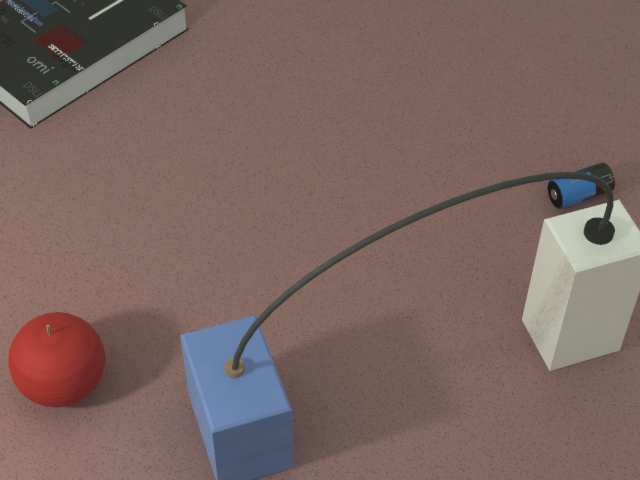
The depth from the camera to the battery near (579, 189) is 40.4 inches.
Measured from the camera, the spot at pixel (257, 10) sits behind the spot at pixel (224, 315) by 9.1 inches.
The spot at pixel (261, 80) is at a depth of 44.8 inches.
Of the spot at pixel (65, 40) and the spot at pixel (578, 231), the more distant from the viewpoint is the spot at pixel (65, 40).
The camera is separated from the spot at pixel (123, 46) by 44.5 inches.
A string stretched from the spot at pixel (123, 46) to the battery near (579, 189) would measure 16.8 inches.
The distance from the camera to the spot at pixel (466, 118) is 43.7 inches.
